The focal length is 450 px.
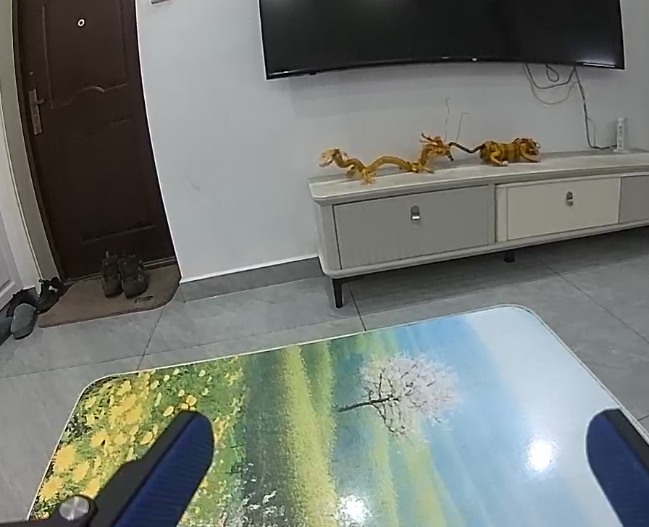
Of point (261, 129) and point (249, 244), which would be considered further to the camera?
point (249, 244)

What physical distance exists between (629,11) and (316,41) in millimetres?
1512

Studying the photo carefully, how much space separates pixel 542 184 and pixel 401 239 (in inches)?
22.72

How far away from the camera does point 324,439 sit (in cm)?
37.6

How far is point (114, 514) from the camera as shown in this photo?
0.07 metres

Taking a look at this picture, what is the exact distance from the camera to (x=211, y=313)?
170.3 cm

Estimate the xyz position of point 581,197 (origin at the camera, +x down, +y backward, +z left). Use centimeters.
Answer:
(-27.2, -153.1, -100.2)

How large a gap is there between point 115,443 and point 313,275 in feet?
4.82

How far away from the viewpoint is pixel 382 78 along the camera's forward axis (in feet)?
5.17

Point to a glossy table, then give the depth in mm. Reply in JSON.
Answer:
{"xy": [335, 483], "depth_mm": 328}

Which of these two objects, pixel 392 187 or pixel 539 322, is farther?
pixel 392 187

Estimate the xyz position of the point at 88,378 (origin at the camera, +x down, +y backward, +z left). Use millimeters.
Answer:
(386, -1377, 850)

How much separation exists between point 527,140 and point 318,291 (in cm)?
102.8

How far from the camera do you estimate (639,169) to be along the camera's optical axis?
4.977ft

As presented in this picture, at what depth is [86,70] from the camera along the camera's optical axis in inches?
77.96

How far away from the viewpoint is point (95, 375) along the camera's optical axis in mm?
1393

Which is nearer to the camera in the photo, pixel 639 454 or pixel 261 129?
pixel 639 454

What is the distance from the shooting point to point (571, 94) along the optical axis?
1.65 meters
